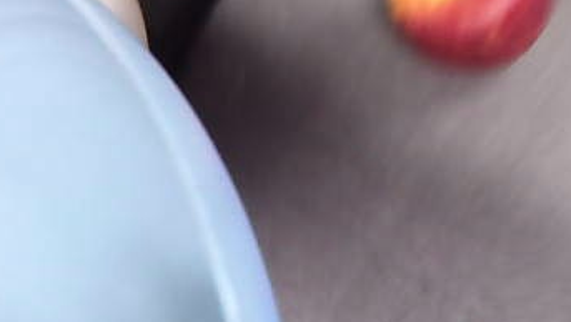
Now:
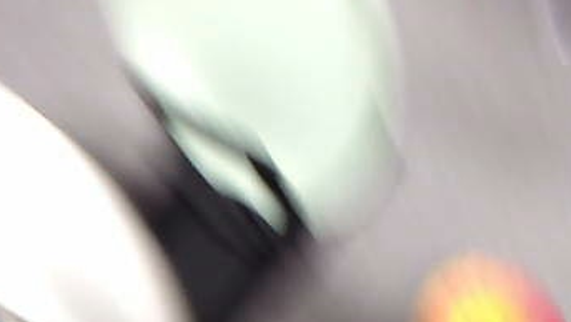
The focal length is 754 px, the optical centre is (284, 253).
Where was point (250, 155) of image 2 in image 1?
out of view
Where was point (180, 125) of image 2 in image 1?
out of view
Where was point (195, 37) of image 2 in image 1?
out of view
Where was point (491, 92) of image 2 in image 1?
out of view
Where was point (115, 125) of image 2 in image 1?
out of view
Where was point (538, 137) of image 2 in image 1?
out of view
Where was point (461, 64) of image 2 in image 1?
out of view
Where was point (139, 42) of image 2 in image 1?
out of view
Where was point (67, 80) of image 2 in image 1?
out of view
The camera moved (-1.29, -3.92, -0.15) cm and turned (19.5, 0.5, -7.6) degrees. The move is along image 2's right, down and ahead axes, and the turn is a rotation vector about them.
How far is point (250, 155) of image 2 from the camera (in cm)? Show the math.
In image 1: out of view, so can't triangulate
Depth by eye ≈ 42.4 cm
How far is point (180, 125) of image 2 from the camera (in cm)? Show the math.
In image 1: out of view, so can't triangulate
Depth by eye ≈ 44.7 cm
